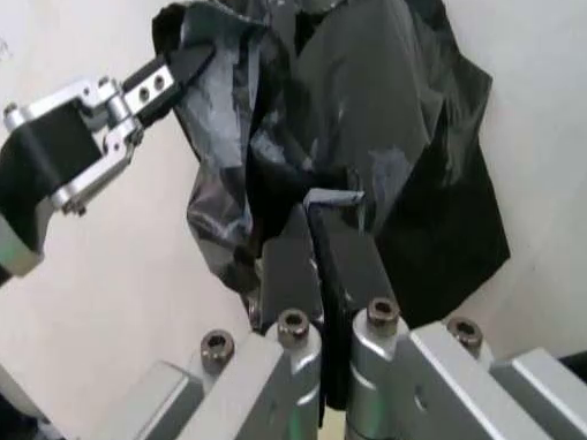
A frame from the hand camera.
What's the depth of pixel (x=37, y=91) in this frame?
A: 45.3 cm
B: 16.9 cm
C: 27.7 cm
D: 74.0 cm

A: 45.3 cm

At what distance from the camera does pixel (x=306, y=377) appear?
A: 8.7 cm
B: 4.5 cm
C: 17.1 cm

A: 8.7 cm

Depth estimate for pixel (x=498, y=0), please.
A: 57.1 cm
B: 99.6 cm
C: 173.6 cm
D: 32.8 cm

D: 32.8 cm

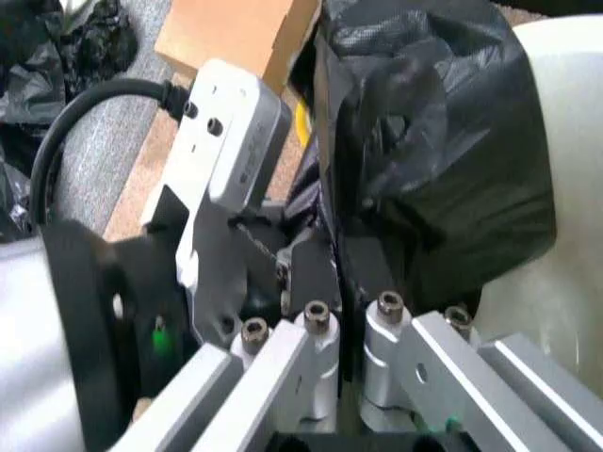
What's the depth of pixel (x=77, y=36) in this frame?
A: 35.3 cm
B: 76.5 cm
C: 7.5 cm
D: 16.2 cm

B: 76.5 cm

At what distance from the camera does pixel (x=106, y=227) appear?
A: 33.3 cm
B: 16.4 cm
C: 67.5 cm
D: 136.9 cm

C: 67.5 cm

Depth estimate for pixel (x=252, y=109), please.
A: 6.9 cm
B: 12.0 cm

B: 12.0 cm

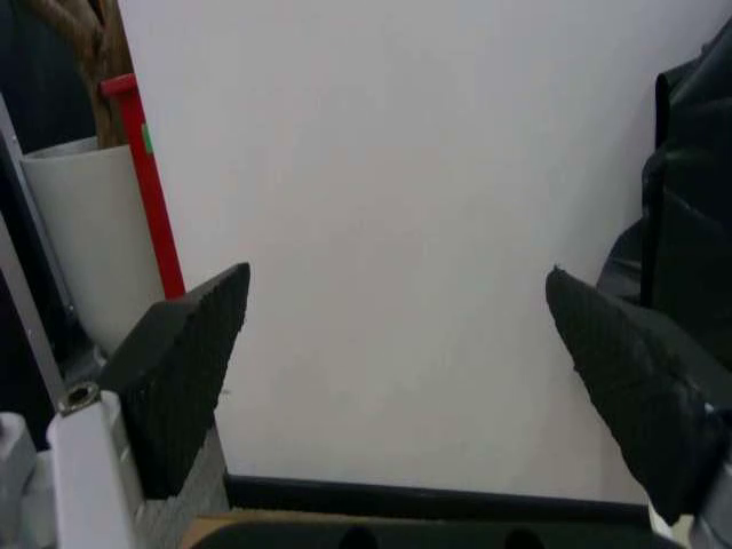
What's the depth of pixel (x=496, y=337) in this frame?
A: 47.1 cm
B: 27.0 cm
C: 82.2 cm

A: 47.1 cm

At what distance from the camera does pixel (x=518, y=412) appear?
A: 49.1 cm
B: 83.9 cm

A: 49.1 cm

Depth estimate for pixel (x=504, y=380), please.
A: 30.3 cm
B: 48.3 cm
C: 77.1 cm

B: 48.3 cm

